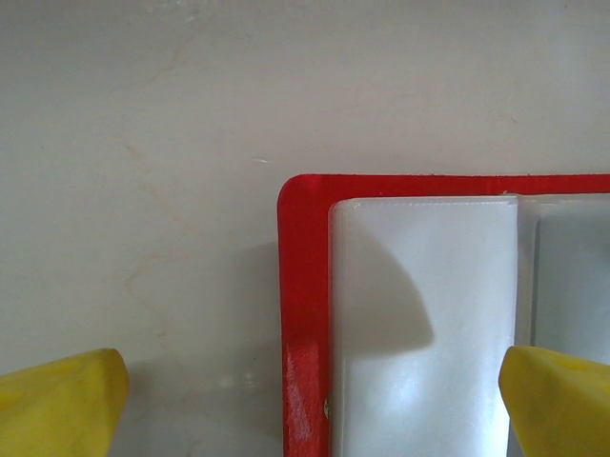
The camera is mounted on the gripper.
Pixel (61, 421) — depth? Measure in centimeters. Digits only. 7.2
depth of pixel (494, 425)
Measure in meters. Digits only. 0.110
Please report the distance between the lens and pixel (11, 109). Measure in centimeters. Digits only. 10.2
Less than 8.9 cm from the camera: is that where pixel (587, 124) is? no
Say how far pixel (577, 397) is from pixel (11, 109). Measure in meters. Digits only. 0.149
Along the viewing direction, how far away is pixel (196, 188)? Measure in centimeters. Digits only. 10.8
